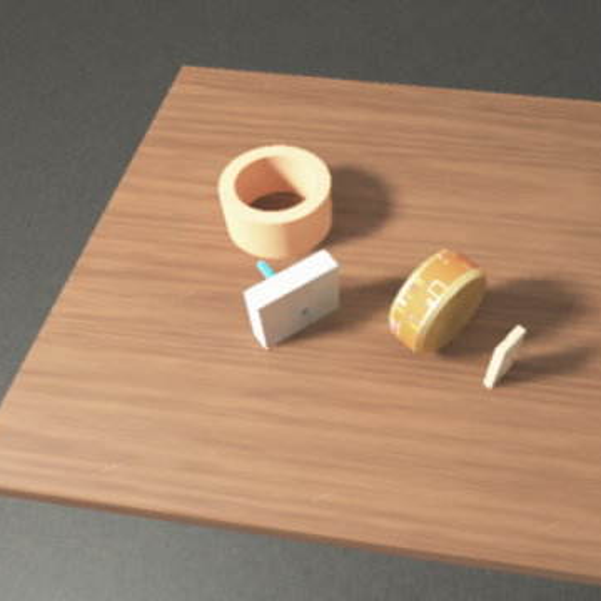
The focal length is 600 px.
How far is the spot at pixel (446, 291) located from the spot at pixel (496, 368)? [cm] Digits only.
7.4
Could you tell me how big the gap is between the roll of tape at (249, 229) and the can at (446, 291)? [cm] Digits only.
12.6
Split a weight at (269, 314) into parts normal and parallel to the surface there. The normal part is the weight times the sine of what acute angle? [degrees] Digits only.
0
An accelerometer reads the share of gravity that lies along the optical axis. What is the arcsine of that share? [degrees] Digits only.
54
